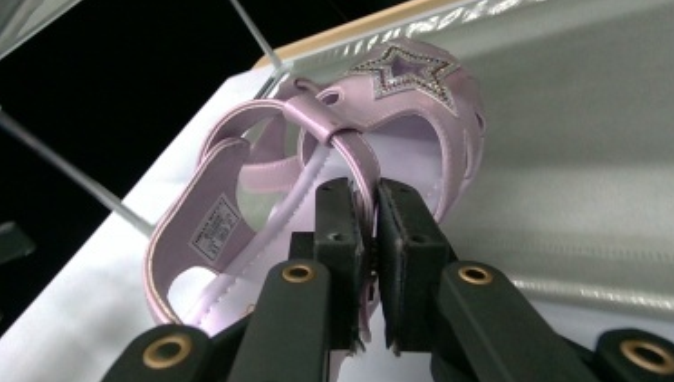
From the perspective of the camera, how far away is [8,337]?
425mm

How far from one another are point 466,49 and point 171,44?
985 millimetres

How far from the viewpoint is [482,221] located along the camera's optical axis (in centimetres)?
20.0

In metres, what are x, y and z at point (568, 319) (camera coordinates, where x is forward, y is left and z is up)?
(0.154, -0.088, -0.049)

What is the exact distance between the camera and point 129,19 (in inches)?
38.54

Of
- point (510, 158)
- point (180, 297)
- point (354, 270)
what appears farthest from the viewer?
point (180, 297)

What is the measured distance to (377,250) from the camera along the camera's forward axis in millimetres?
94

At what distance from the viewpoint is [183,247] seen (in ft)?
0.44

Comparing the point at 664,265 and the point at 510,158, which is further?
the point at 510,158

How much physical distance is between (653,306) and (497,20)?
24.2 centimetres

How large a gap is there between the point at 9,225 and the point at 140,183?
10.37 inches

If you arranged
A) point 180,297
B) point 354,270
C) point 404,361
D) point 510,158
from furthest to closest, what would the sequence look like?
point 180,297
point 510,158
point 404,361
point 354,270

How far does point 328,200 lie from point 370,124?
59 mm

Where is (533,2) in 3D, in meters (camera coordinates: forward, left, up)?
(0.297, -0.148, 0.142)

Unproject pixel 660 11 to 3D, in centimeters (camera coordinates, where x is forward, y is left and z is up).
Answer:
(22.6, -18.3, 10.2)

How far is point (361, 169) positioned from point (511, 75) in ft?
0.67

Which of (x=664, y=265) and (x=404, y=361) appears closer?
(x=664, y=265)

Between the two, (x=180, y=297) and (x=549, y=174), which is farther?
(x=180, y=297)

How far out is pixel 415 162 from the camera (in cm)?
17.4

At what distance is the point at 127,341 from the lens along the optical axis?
302 millimetres

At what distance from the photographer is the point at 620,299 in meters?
0.14

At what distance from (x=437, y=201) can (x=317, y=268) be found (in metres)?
0.10

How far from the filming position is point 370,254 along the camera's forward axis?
95 mm
